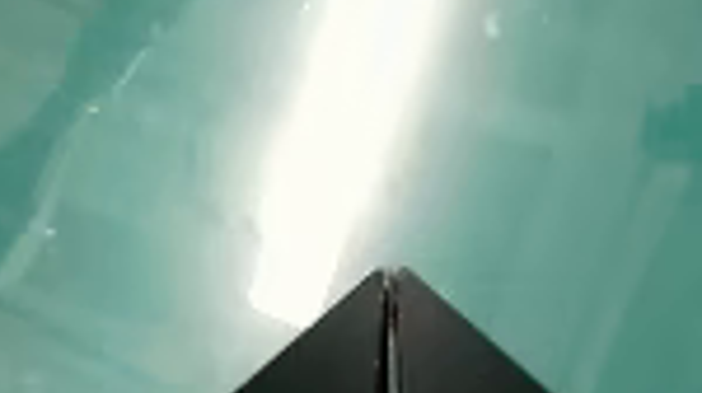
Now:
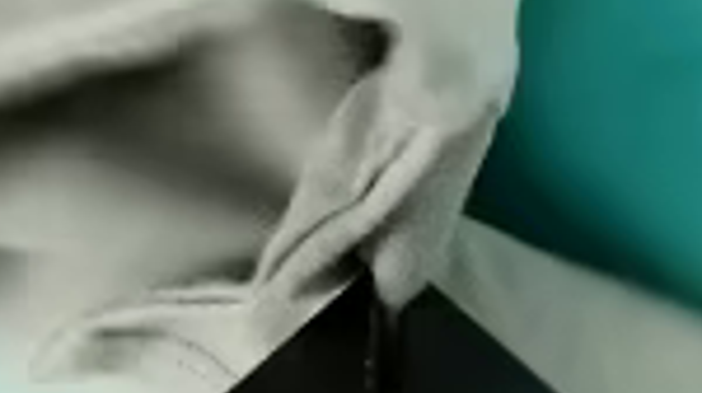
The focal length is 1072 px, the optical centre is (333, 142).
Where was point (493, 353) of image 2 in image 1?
on the gripper
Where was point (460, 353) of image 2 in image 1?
on the gripper
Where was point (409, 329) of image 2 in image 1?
on the gripper
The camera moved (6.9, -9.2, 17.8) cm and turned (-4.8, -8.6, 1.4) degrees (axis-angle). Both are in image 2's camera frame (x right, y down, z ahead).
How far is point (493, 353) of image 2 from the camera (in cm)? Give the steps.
Match in image 1: it moves with the camera, so can't triangulate
Estimated depth ≈ 13.7 cm
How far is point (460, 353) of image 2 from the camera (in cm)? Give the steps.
Match in image 1: it moves with the camera, so can't triangulate
Estimated depth ≈ 13.6 cm
